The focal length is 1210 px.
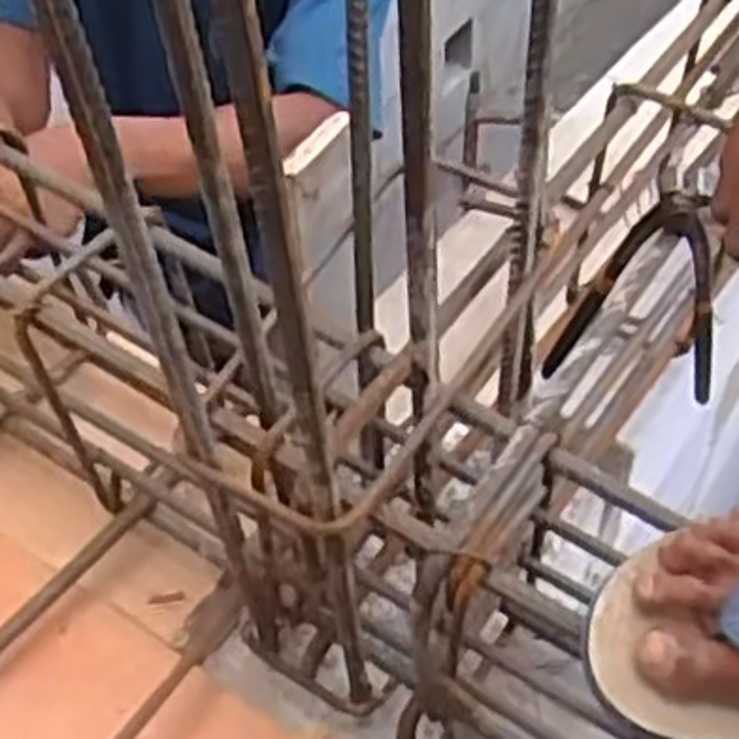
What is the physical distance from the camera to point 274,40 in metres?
1.10

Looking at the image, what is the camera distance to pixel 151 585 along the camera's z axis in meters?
0.87

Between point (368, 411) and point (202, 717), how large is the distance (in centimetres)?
28.2

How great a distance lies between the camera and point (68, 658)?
2.765ft

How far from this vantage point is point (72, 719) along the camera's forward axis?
0.82 meters

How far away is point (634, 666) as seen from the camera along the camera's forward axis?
546 mm

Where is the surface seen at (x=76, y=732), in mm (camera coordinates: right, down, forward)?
(-188, 235, 817)

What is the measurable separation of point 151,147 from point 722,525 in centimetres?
57.8

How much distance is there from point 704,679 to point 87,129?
0.35 m

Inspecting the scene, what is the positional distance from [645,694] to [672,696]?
0.041 ft

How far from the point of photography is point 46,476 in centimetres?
91.3

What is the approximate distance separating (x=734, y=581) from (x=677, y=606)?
0.03m

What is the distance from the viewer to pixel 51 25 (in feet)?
1.38

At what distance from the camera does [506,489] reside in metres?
0.62

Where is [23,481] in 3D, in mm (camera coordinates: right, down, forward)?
(-247, 81, 911)

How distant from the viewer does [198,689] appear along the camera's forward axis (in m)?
0.82

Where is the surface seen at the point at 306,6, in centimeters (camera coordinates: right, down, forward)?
(-5.5, -32.6, 109.9)
